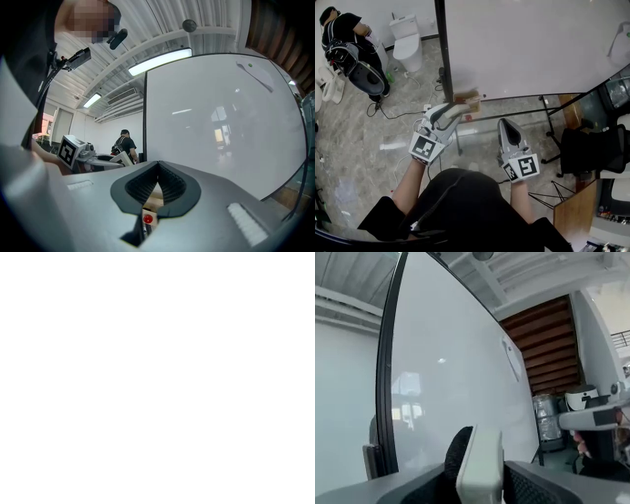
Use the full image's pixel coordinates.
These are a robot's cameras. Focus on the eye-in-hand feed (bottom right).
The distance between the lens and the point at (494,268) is 58.0 in.
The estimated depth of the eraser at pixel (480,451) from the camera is 3.5 in.
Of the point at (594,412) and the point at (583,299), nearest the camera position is the point at (594,412).
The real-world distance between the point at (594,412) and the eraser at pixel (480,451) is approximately 6.4 in.
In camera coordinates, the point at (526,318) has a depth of 83.5 in.
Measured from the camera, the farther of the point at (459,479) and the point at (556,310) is the point at (556,310).
